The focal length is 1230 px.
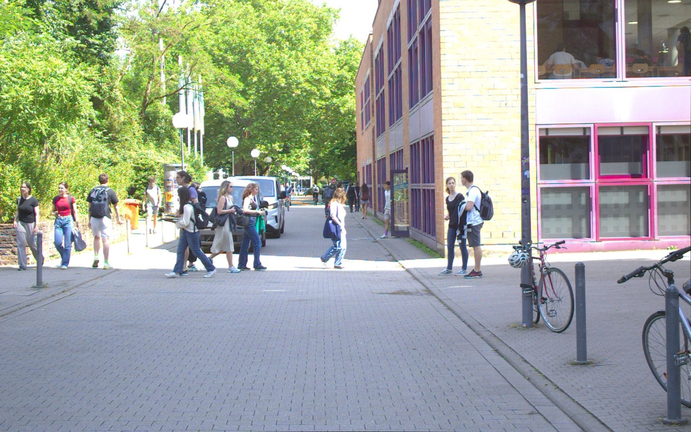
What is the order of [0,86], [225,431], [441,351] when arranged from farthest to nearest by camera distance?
[0,86] → [441,351] → [225,431]

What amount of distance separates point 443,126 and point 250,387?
748 inches

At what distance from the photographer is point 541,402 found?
887cm

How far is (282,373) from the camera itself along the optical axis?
10532mm

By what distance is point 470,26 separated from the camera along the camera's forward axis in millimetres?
26140

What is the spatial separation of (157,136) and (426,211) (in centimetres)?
2999

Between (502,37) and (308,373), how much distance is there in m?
16.9

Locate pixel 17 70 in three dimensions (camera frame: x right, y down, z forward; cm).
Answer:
(-651, -280, 2462)

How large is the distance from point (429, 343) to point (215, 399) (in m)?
3.84

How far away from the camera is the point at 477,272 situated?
21652 mm

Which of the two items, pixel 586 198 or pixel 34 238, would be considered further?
pixel 586 198

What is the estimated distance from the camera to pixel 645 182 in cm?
2633

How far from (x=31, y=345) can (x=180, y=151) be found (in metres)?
48.9

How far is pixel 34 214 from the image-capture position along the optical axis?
23476mm

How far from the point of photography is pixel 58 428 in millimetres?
8041

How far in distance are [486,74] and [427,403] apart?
58.7ft

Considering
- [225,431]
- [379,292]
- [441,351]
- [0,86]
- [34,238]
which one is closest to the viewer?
[225,431]

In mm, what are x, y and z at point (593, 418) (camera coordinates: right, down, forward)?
(1668, 1370, 8215)

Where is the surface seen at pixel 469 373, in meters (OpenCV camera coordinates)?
(1.07, 1.36, 10.45)

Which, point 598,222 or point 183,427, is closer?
point 183,427

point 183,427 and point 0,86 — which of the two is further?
point 0,86

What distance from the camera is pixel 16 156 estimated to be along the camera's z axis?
2618 centimetres

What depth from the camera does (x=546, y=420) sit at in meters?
8.33
